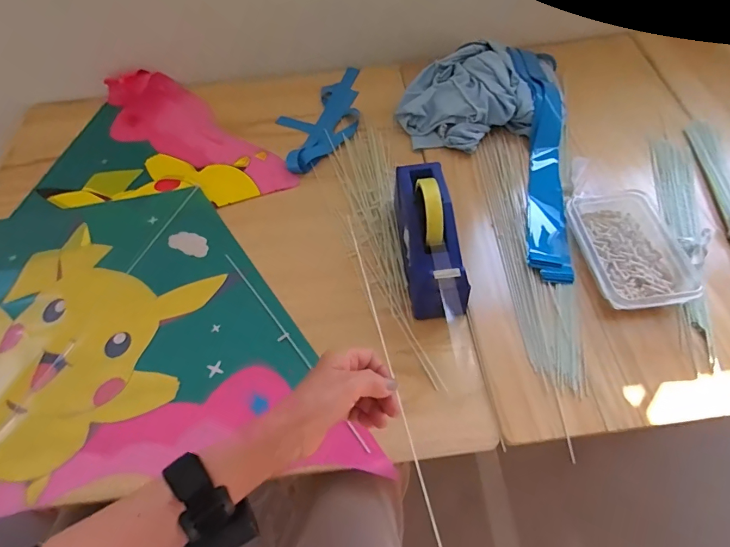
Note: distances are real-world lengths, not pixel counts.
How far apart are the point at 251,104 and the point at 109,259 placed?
1.380 feet

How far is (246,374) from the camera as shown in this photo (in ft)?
1.790

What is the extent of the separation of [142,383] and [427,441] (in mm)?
368

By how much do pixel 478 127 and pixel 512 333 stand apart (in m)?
0.381

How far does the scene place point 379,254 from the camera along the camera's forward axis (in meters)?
0.624

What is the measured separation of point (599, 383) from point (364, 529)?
317mm

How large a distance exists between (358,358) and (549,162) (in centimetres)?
50.5

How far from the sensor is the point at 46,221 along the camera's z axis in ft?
2.266

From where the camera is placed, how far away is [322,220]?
67.1 centimetres

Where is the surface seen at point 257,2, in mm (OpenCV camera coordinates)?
(-246, -617, 960)

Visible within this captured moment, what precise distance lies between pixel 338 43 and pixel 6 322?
980mm

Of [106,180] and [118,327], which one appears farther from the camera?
[106,180]

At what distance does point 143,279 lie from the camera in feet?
2.079

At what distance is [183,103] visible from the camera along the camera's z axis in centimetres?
80.8

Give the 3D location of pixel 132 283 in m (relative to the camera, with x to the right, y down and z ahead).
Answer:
(-0.345, 0.014, 0.628)

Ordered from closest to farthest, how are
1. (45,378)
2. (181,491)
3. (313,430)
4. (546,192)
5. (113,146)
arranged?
1. (181,491)
2. (313,430)
3. (45,378)
4. (546,192)
5. (113,146)

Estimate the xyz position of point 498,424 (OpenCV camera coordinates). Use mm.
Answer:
(157, 177, 495)

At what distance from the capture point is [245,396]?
53.0cm

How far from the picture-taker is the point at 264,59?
41.81 inches

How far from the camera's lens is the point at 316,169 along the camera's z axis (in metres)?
0.735

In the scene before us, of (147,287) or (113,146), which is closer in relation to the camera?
(147,287)

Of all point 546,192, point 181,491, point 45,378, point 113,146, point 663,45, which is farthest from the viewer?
point 663,45

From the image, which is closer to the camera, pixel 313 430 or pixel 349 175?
pixel 313 430
